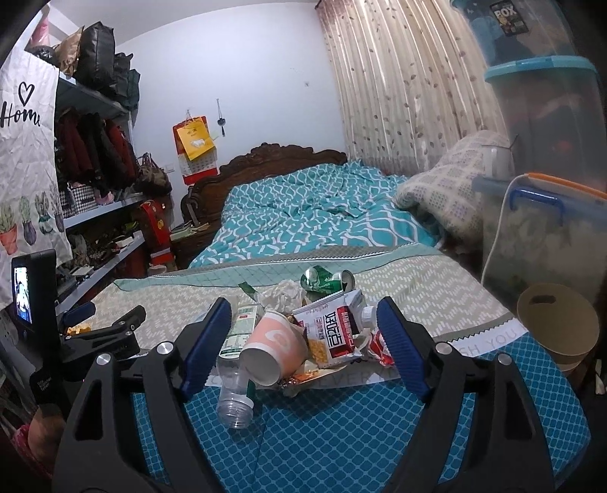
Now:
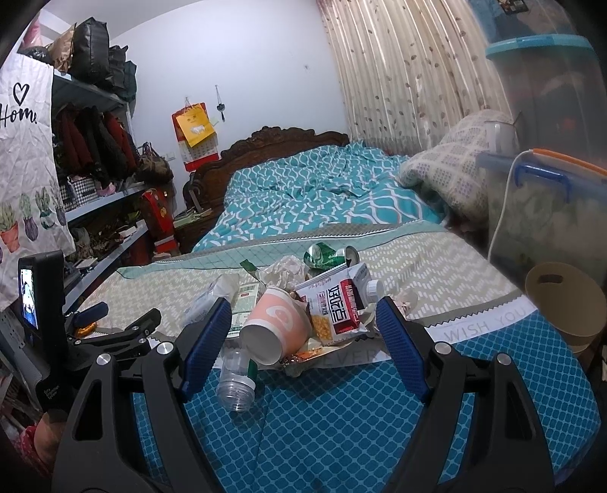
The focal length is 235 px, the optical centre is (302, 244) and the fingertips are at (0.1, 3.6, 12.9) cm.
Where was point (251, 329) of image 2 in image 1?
[250, 352]
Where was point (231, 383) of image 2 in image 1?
[231, 402]
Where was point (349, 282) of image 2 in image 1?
[345, 309]
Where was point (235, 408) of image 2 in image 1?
[234, 425]
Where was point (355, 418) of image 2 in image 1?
[349, 436]
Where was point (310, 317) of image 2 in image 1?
[307, 341]
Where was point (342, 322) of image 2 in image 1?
[337, 347]
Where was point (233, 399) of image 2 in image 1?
[233, 417]
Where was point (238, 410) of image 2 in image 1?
[237, 427]
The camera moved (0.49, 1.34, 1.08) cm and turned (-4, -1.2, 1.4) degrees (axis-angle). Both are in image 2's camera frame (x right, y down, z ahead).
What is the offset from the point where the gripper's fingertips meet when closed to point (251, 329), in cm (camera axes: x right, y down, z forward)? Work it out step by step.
Same point in image 1: (250, 352)
Lens distortion: small
Without the rotation = (250, 352) rotated by (4, 1.2, -1.4) degrees = (259, 333)
Parallax in x = 259 − 251 = 8 px, too small to triangulate
Depth ≈ 22.9 cm
Right of the camera ≈ -5.3 cm
Down from the camera ≈ 8.9 cm
Offset = (right, down, depth) − fingertips = (-5.3, 8.9, 22.9) − (0.1, 3.6, 12.9) = (-5.4, 5.3, 10.0) cm
Would the fingertips close on that exact spot? no
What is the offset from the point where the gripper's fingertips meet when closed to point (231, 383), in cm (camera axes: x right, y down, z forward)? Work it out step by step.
Same point in image 1: (231, 402)
Lens distortion: too large to triangulate
Depth ≈ 20.1 cm
Right of the camera ≈ -7.2 cm
Down from the camera ≈ 14.2 cm
Offset = (right, down, depth) − fingertips = (-7.2, 14.2, 20.1) − (0.1, 3.6, 12.9) = (-7.3, 10.6, 7.2) cm
Would the fingertips close on that exact spot? no
